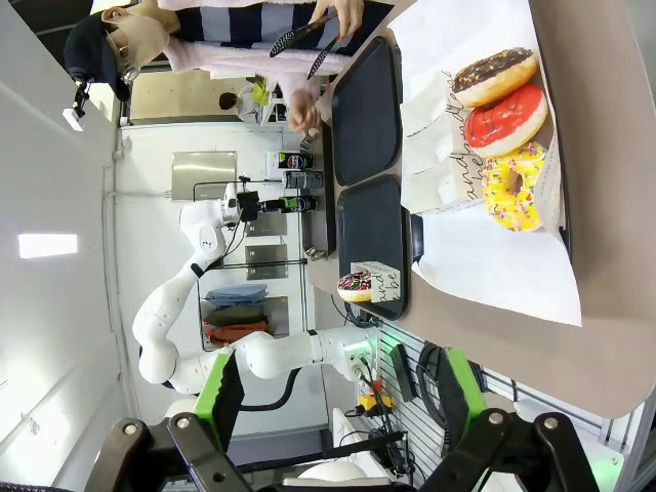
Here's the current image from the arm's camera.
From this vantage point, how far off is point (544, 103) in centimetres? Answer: approx. 27.2 centimetres
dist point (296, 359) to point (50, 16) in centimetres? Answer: approx. 368.3 centimetres
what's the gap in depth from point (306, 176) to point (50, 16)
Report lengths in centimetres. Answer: approx. 117.0 centimetres
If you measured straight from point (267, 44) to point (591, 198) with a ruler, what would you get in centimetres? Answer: approx. 77.1 centimetres
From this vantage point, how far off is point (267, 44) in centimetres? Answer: approx. 77.4 centimetres
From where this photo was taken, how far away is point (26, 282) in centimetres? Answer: approx. 203.1 centimetres
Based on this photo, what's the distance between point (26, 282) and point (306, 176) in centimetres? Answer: approx. 238.5 centimetres
